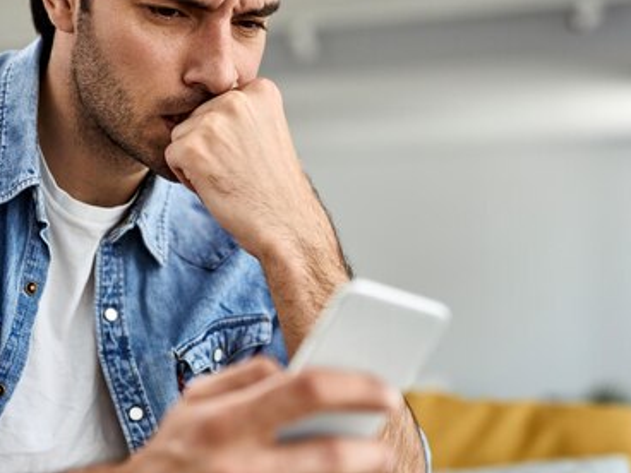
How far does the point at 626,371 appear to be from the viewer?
9.58 meters

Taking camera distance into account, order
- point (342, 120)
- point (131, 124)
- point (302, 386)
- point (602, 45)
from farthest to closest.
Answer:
1. point (342, 120)
2. point (602, 45)
3. point (131, 124)
4. point (302, 386)

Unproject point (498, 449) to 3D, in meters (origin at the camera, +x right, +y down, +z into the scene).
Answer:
(0.34, 0.40, 2.34)

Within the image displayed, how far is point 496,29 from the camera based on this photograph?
22.0 ft

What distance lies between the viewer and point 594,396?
8.75m

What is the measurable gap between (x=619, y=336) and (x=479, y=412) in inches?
293

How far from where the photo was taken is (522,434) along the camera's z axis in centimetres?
239

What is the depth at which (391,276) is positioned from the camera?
10073mm

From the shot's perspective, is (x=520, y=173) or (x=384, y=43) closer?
(x=384, y=43)

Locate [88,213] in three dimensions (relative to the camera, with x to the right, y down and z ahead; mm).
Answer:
(-245, -25, 1330)

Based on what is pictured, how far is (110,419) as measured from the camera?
4.22 feet

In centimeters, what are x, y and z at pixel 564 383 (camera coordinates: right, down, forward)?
(194, 114, 979)

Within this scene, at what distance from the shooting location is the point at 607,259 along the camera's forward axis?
964cm

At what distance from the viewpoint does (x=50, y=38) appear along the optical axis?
4.76ft

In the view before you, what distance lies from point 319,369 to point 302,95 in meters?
6.73

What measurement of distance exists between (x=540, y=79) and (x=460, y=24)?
2.74 feet

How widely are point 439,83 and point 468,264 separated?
2.97 metres

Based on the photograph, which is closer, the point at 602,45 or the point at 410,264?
the point at 602,45

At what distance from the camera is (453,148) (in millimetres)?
10047

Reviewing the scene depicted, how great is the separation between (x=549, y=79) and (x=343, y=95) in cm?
120

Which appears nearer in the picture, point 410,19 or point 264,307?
point 264,307

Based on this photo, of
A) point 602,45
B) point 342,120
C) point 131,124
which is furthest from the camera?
point 342,120

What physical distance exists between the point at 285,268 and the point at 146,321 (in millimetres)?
237
